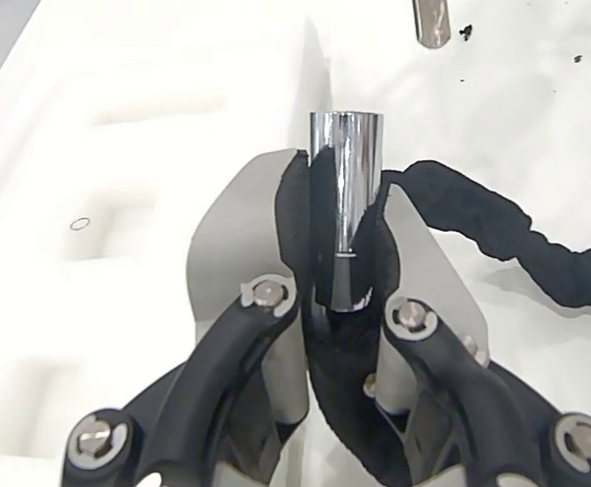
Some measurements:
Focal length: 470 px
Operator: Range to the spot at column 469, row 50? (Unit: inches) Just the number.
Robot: 11.4
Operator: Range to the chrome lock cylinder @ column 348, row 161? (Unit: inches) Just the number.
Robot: 4.4
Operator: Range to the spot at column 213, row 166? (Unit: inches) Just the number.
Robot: 10.0
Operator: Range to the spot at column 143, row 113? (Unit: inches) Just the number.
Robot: 12.0
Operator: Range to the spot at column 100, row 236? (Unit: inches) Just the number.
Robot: 10.7
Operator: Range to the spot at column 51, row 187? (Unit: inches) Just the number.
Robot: 11.3
